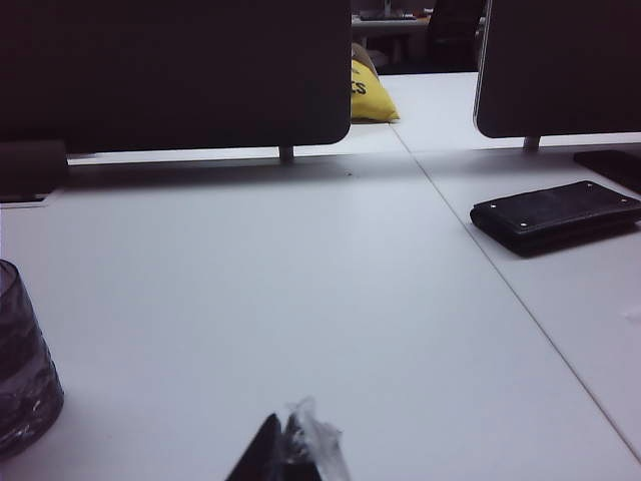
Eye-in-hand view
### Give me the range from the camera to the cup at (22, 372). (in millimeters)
256mm

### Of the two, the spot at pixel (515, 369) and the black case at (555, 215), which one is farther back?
the black case at (555, 215)

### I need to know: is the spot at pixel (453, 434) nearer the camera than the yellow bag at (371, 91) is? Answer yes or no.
yes

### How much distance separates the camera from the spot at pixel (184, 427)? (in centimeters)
28.2cm

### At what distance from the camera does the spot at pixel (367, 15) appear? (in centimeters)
370.1cm

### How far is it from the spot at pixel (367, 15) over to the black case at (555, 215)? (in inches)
144.8in

